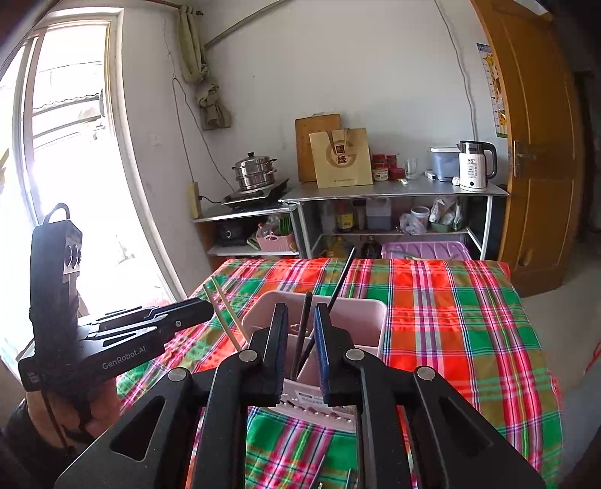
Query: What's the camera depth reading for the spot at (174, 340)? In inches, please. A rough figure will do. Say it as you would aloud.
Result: Sixteen inches
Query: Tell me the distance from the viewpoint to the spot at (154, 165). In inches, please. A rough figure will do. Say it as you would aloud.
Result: Forty-three inches
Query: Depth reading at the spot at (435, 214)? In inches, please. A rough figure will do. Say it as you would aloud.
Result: Forty-seven inches
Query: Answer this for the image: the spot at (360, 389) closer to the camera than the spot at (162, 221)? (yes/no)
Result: Yes
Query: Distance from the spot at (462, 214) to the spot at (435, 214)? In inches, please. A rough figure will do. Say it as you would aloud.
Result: Eight inches
